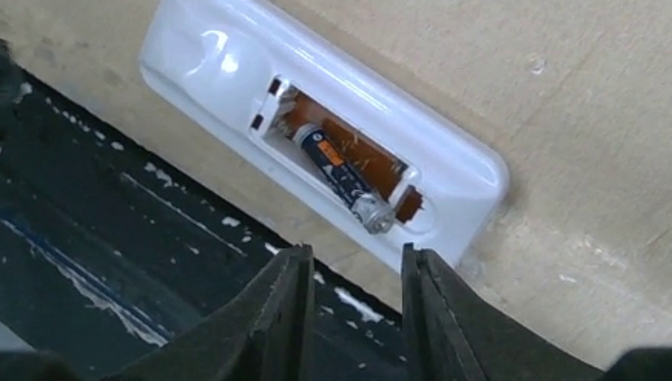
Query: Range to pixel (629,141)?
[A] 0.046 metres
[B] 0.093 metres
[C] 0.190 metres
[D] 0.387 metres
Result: C
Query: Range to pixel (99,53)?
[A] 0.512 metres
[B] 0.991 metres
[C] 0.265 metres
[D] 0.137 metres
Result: C
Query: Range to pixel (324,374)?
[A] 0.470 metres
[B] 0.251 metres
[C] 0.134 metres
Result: B
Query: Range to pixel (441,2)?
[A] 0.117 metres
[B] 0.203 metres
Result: B
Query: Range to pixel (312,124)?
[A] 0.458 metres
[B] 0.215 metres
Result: B
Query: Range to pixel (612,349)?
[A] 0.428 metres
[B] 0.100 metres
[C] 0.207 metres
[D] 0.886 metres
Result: C
